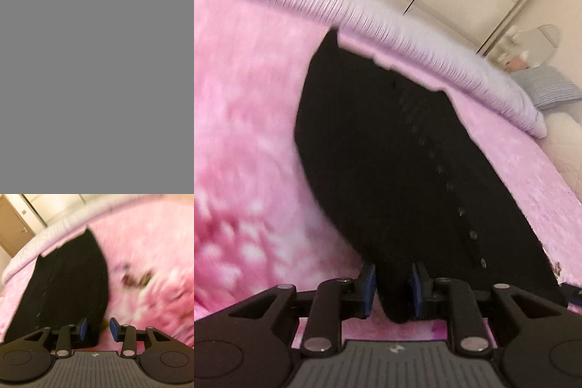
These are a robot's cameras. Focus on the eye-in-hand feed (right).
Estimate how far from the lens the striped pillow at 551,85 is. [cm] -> Around 120.4 cm.
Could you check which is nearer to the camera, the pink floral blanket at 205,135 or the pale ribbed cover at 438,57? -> The pink floral blanket.
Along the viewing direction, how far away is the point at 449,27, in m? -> Around 1.920 m.
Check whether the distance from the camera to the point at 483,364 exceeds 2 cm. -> Yes.
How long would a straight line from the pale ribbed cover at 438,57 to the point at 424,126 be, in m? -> Around 0.560 m.
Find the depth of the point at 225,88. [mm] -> Around 281 mm.
